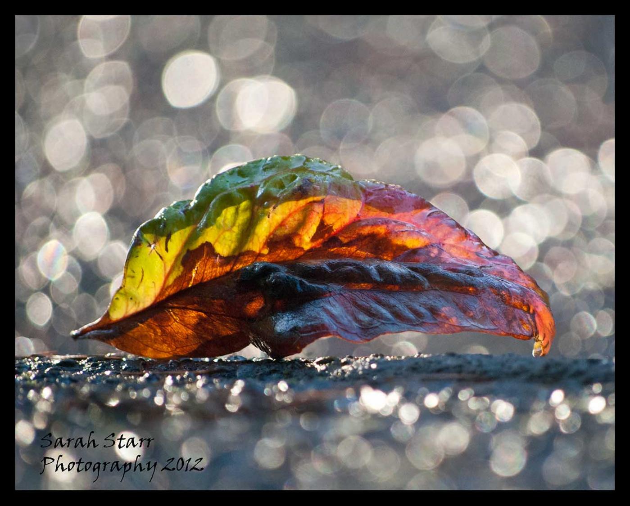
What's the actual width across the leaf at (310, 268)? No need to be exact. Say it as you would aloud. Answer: three centimetres
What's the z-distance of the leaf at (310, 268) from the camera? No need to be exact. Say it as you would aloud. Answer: sixteen centimetres
